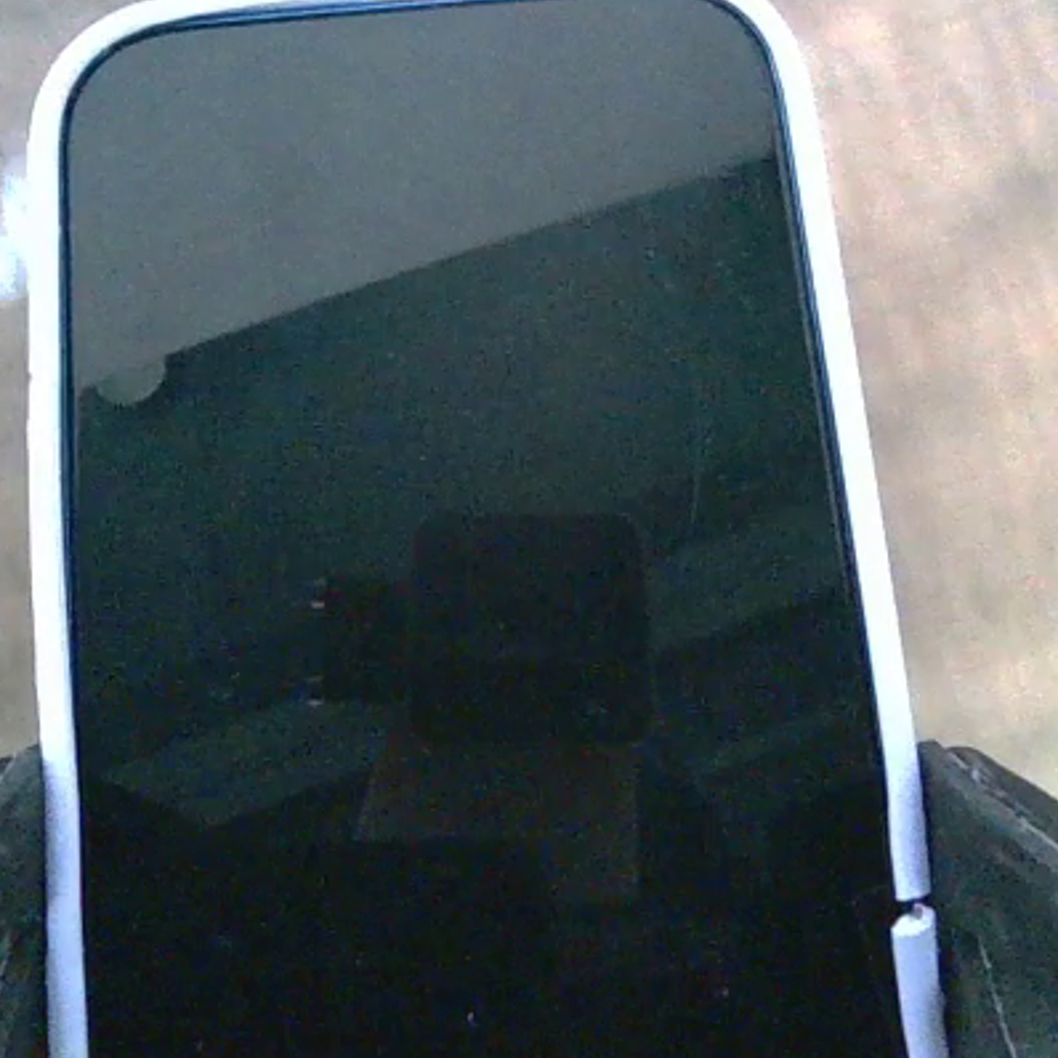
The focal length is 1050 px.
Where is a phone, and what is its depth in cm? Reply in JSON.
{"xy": [477, 705], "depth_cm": 8.9}
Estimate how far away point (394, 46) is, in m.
0.099
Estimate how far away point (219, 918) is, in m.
0.085
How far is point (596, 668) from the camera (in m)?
0.089
